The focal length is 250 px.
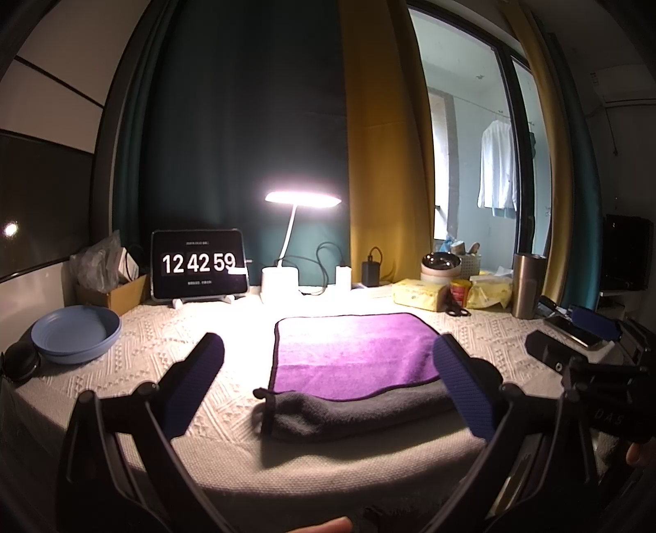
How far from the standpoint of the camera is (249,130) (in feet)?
1.94

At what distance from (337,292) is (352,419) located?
0.46m

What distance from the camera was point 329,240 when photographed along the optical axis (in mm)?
696

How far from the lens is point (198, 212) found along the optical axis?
0.61m

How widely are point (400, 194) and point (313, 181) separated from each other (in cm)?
24.7

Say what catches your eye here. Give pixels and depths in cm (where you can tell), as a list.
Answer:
- towel (353,353): 37.5 cm
- tablet clock (200,263): 57.2 cm
- blue bowl (76,334)
- white tablecloth (164,353): 31.7 cm

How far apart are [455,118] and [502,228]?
1.26 m

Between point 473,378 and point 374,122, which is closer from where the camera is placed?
point 473,378

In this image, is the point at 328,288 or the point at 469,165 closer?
the point at 328,288

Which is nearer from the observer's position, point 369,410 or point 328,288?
point 369,410

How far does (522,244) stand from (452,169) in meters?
1.54

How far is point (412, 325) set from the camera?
18.71 inches

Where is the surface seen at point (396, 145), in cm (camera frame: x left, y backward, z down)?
(-20.0, -63.4, -33.8)

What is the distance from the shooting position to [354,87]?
60.9 cm

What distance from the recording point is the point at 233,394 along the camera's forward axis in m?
0.26

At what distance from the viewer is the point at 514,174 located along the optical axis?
4.667ft

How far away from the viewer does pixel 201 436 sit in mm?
183

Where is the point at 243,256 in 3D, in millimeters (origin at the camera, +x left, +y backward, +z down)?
(215, -639, -22)
